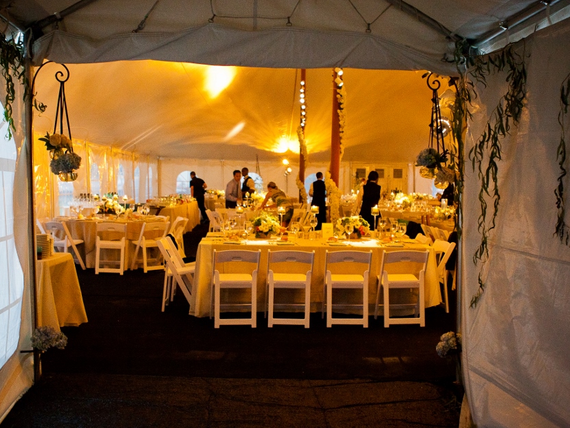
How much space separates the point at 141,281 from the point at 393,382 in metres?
4.45

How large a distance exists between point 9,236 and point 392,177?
1666 cm

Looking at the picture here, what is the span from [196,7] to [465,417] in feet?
10.3

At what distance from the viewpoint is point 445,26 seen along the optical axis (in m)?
3.27

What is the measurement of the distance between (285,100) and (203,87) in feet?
7.78

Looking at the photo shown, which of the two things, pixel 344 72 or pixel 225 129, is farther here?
pixel 225 129

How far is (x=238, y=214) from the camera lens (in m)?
8.83

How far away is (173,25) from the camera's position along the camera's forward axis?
335cm

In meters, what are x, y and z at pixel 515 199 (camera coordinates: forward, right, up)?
(2.71, 1.20, 0.08)

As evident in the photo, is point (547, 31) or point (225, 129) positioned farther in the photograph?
point (225, 129)

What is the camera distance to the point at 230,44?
3.38 m

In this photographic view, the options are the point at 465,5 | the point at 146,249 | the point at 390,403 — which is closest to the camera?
the point at 465,5

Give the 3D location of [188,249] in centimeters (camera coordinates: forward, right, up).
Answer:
(1022, -201, -73)

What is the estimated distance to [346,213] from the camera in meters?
12.5

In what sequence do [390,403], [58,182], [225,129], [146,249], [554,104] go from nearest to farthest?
1. [554,104]
2. [390,403]
3. [146,249]
4. [58,182]
5. [225,129]

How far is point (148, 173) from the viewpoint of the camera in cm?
1765

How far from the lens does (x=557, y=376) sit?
2321 millimetres

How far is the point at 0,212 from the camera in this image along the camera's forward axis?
3.01 m

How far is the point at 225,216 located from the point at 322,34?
292 inches

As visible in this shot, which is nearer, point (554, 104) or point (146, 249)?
point (554, 104)

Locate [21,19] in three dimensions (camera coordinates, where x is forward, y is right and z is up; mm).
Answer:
(3115, -1709, 1260)

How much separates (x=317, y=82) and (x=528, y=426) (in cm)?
1009

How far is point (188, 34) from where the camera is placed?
331 centimetres
